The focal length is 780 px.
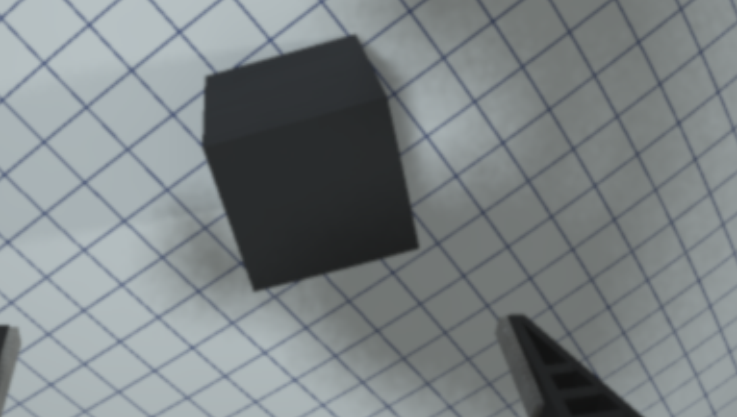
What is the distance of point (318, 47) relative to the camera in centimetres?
21.4

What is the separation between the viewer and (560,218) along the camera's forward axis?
264 mm

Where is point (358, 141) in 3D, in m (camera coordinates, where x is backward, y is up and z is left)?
(-0.184, 0.016, 0.002)

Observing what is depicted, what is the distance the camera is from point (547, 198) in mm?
259

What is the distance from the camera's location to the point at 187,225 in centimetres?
24.0

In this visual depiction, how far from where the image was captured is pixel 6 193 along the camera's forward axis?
22.3 cm

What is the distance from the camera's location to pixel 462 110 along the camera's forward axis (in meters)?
0.24

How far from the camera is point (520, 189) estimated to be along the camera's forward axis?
0.836 feet

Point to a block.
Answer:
[306, 164]

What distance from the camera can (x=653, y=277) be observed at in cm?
28.8
